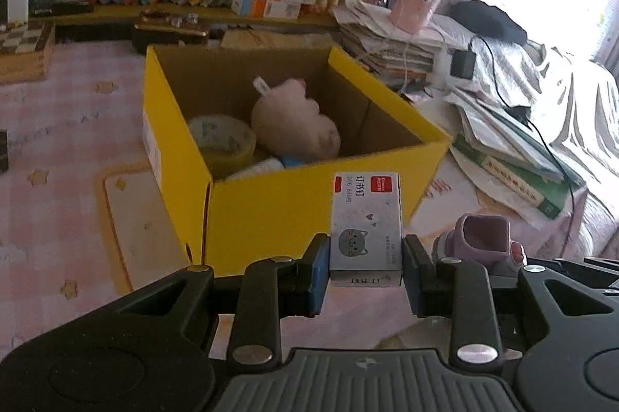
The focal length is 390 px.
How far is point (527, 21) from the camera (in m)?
1.879
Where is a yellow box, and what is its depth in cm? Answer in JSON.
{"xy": [296, 201], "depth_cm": 27.5}
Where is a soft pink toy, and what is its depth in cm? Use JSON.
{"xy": [296, 122], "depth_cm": 42.6}
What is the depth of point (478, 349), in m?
0.061
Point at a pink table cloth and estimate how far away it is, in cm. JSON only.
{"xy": [45, 222], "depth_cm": 25.6}
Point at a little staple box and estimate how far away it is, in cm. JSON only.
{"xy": [367, 222], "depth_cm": 13.9}
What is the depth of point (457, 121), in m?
0.680
